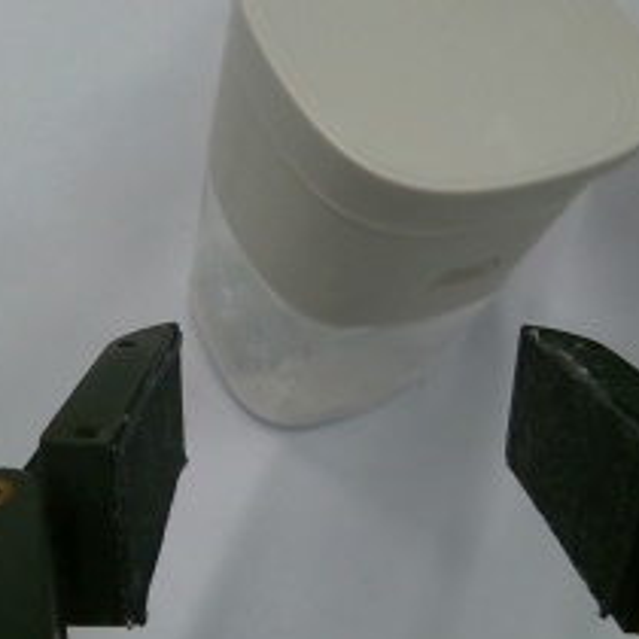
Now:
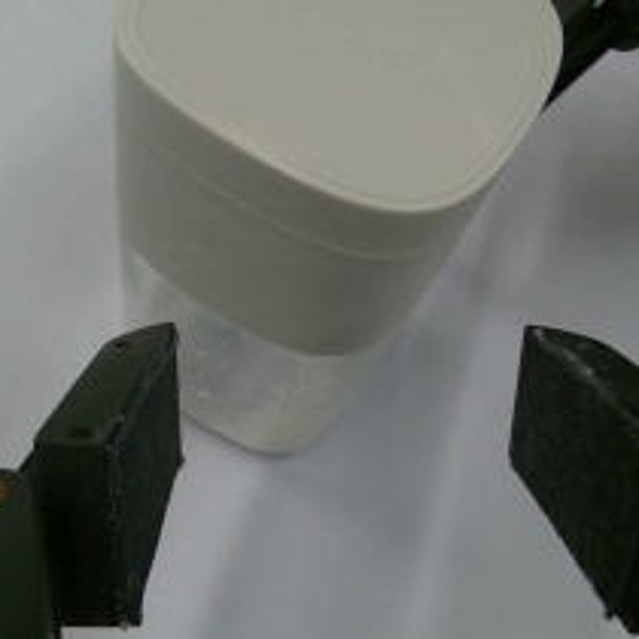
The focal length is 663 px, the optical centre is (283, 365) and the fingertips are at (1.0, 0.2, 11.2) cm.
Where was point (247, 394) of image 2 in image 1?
[273, 364]
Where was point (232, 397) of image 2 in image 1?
[259, 366]
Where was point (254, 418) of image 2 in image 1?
[278, 387]
